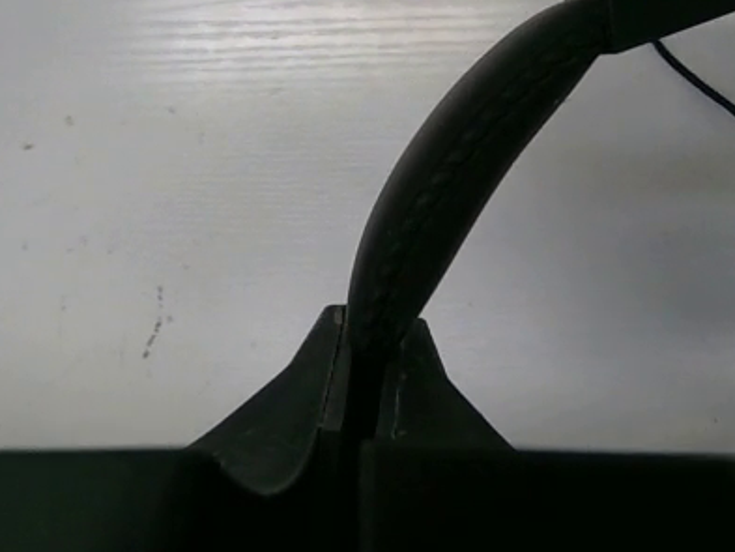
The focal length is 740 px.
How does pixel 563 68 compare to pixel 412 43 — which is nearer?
pixel 563 68

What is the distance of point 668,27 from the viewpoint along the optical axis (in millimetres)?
101

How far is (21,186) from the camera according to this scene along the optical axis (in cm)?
36.0

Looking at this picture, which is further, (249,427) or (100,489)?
(249,427)

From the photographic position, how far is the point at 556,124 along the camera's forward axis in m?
0.31

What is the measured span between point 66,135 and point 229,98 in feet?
0.27

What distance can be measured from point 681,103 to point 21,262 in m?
0.32

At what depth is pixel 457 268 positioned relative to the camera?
1.097 ft

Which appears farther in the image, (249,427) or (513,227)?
(513,227)

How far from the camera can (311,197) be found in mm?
337

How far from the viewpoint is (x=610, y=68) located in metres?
0.30

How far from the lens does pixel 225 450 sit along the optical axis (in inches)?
3.14

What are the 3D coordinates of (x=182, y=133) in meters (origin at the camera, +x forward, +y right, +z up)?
(0.338, -0.084, 0.065)

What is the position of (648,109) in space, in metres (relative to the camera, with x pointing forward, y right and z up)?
(0.299, 0.118, 0.070)

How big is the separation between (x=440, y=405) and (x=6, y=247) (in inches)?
13.24

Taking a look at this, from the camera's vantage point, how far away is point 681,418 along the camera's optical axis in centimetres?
33.6

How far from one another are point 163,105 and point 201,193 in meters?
0.04

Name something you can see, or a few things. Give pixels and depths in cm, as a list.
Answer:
- padded headband (455, 163): 10.5 cm
